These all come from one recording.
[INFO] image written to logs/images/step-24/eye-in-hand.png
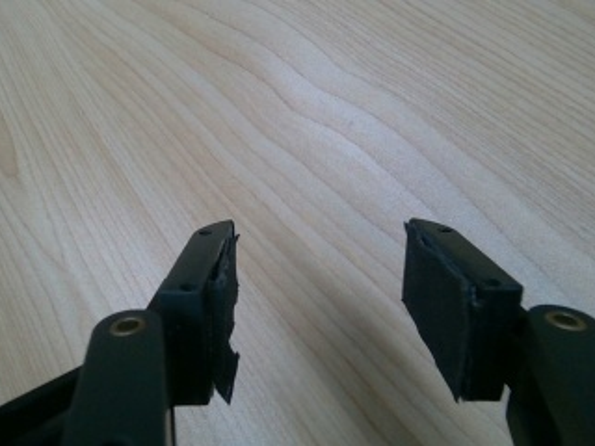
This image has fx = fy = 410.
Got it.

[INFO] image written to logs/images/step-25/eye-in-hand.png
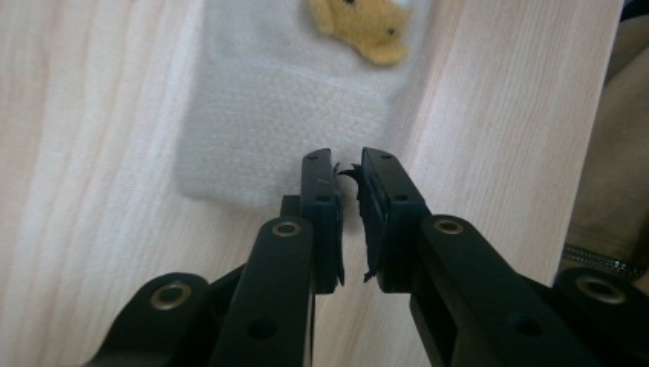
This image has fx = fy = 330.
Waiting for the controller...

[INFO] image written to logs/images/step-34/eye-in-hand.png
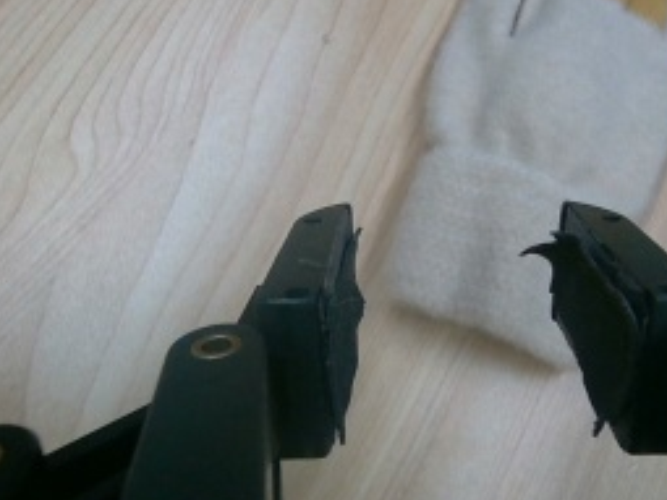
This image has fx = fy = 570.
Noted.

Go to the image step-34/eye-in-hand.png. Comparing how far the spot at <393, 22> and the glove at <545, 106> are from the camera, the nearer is the glove at <545, 106>.
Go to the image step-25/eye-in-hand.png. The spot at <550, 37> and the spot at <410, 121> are 0.088 m apart.
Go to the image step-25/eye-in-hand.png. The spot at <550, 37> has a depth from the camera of 0.170 m.
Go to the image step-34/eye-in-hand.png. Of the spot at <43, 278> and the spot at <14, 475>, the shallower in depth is the spot at <14, 475>.
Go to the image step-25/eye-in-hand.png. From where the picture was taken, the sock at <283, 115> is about 0.135 m away.
